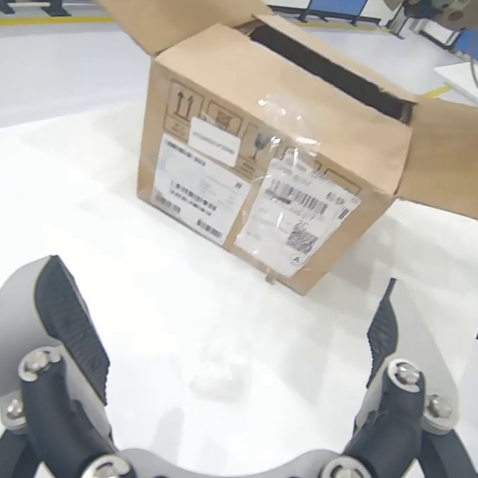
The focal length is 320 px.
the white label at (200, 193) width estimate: 10 centimetres
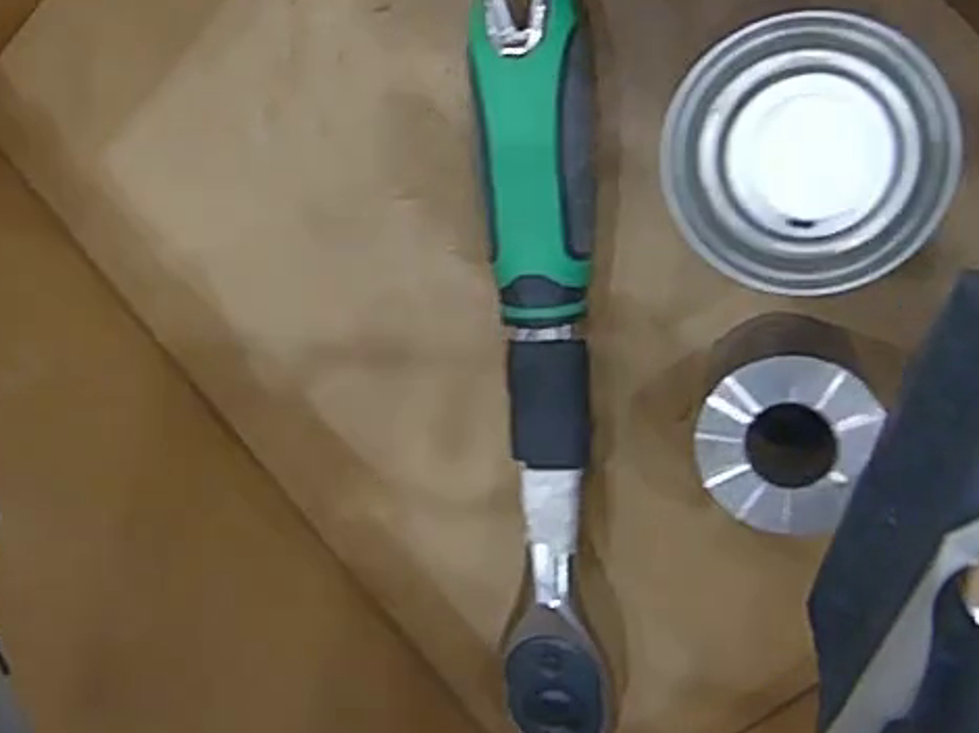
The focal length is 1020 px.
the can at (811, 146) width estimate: 4 centimetres
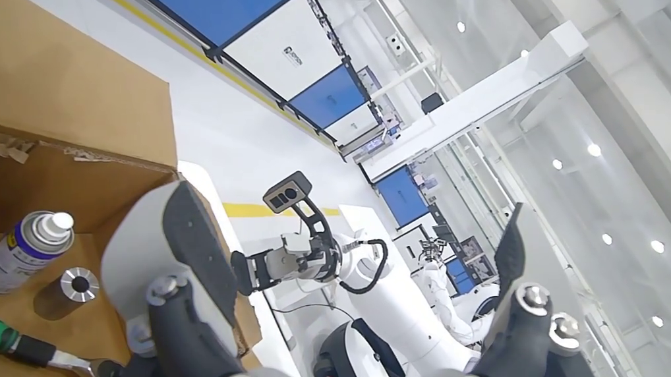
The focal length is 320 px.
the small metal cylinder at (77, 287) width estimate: 4 centimetres
